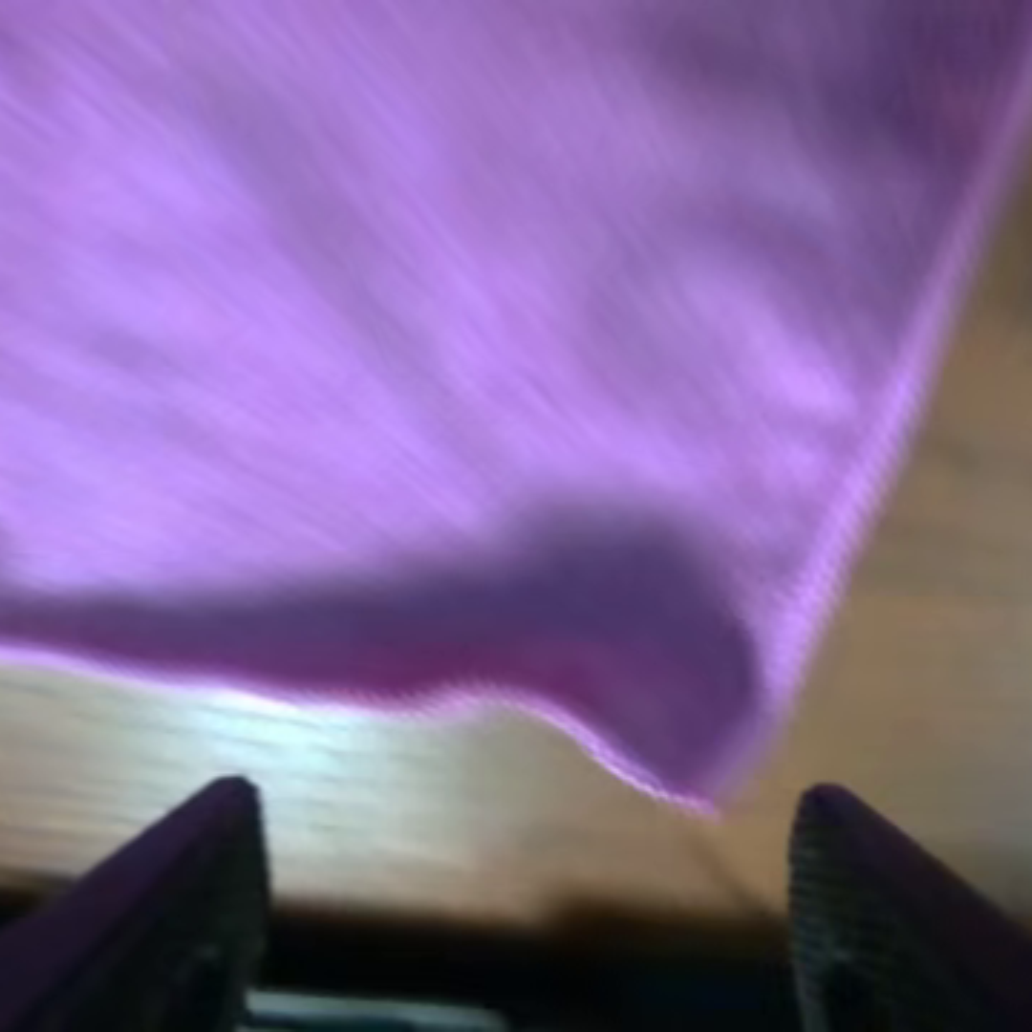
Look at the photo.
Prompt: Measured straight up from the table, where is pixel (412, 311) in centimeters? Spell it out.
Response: zero centimetres

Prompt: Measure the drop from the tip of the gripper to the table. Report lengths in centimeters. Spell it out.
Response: nine centimetres

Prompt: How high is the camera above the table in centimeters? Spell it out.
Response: sixteen centimetres

